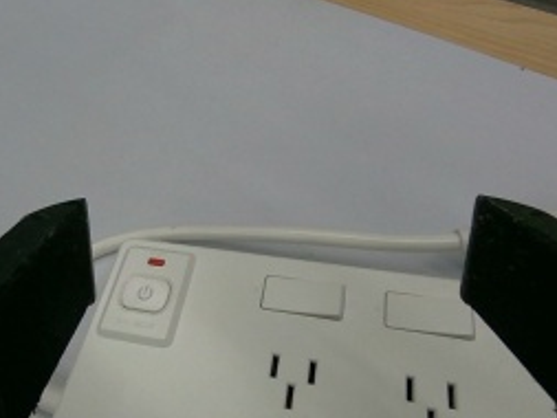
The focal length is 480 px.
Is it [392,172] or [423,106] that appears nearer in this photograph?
[392,172]

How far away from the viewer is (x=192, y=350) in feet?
0.544

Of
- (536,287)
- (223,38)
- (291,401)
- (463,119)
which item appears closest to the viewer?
(536,287)

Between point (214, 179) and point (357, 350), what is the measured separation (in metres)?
0.116

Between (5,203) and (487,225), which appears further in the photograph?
(5,203)

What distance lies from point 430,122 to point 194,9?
186 mm

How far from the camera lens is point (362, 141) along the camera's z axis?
25.5 cm

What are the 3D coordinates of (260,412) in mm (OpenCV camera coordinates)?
(-6, 65, 154)

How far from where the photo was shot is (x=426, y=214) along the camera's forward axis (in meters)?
0.227

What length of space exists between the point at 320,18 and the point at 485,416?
258mm

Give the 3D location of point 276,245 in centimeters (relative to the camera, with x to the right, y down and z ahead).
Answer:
(-0.1, 1.6, 21.2)

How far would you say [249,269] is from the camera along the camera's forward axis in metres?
0.184

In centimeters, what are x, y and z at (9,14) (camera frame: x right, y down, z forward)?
(-20.7, -15.0, 34.6)

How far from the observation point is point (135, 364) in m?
0.163

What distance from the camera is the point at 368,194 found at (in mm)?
234

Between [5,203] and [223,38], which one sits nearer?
[5,203]

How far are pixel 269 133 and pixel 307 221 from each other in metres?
0.061

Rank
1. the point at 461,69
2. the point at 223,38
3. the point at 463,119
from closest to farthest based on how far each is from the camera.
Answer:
the point at 463,119 < the point at 461,69 < the point at 223,38

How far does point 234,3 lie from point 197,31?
0.041 metres

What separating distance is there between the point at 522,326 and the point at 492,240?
0.64 inches

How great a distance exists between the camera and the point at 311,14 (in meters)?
0.325

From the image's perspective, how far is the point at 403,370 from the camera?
0.529 ft

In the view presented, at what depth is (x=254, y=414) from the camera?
154 mm
